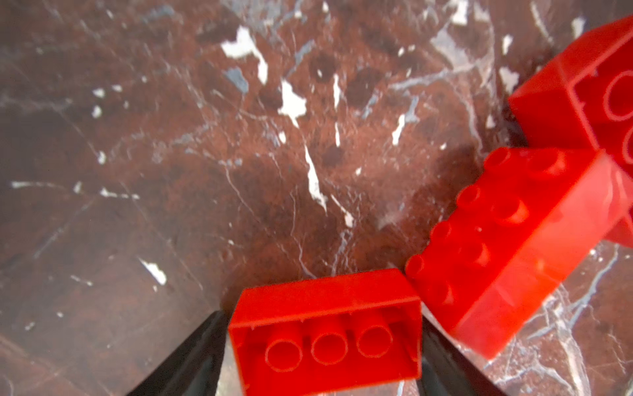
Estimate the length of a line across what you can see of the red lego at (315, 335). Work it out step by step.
Real size ~ 6.6 cm
Edges: (233, 347), (421, 321)
Size in pixels = sqrt((421 - 233)**2 + (347 - 321)**2) = 190 px
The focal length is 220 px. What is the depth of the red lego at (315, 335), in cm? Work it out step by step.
Distance from the camera = focal length * real size / size in pixels = 220 * 6.6 / 190 = 7.6 cm
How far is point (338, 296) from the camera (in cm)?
8.2
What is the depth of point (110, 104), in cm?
7.7
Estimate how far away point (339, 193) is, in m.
0.089
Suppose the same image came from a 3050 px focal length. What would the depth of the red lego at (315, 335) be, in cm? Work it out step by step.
Distance from the camera = focal length * real size / size in pixels = 3050 * 6.6 / 190 = 105.9 cm
